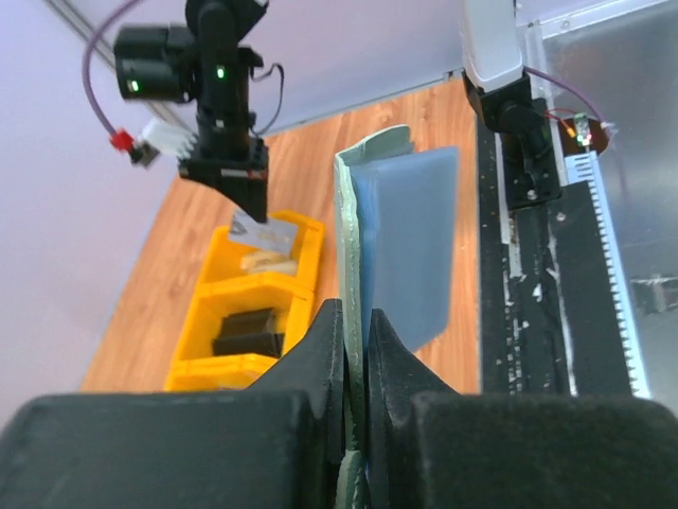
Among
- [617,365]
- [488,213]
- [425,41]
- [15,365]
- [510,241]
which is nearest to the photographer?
[617,365]

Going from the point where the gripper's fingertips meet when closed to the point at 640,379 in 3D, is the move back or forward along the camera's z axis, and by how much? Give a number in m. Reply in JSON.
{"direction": "forward", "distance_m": 0.276}

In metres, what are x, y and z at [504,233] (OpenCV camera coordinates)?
(0.218, -0.027, 0.591)

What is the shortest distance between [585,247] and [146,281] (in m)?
0.769

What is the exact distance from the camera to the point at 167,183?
1.081 meters

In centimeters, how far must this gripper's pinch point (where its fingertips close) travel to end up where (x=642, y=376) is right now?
41.2

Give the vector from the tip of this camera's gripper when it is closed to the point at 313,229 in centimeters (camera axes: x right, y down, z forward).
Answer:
(-4.6, -5.8, 55.7)

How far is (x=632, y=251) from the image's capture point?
0.495 m

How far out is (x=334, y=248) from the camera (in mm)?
722

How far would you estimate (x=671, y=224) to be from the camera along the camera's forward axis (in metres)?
0.492

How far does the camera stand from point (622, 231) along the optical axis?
0.513m

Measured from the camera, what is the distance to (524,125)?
0.552m

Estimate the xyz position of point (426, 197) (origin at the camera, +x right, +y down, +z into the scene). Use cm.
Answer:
(3.4, -2.2, 17.6)

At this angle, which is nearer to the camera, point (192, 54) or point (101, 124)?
point (192, 54)

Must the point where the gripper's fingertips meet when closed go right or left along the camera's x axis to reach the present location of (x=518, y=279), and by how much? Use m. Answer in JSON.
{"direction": "right", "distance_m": 0.211}

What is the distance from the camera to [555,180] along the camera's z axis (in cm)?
58.9

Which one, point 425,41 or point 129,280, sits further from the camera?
point 129,280

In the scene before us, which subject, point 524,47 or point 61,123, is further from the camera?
point 61,123

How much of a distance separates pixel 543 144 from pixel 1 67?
2.885 feet

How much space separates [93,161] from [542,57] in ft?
2.787

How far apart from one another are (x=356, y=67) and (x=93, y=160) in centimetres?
55.2

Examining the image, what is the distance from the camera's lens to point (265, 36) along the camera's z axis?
2.947ft

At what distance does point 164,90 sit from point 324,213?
1.184ft

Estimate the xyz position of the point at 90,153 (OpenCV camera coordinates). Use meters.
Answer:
(-0.485, -0.198, 0.917)

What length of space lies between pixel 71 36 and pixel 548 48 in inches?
35.15

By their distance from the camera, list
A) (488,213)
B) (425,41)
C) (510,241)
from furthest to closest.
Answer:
(425,41), (488,213), (510,241)

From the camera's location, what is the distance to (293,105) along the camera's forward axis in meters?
1.024
